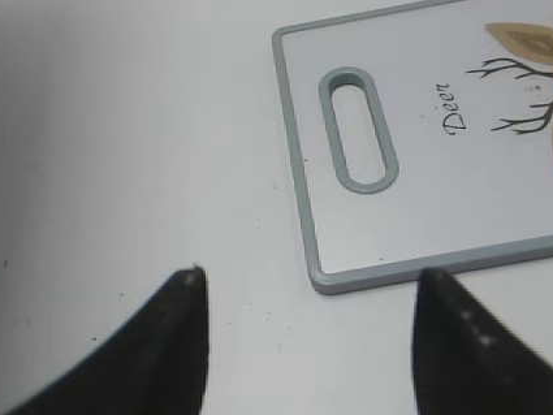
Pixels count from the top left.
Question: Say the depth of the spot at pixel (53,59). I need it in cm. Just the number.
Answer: 50.8

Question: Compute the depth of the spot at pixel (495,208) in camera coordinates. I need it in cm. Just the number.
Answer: 37.3

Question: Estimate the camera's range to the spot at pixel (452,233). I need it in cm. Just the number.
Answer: 36.8

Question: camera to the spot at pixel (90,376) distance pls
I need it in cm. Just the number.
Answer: 8.8

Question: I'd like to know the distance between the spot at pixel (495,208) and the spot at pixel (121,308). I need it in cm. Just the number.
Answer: 31.1

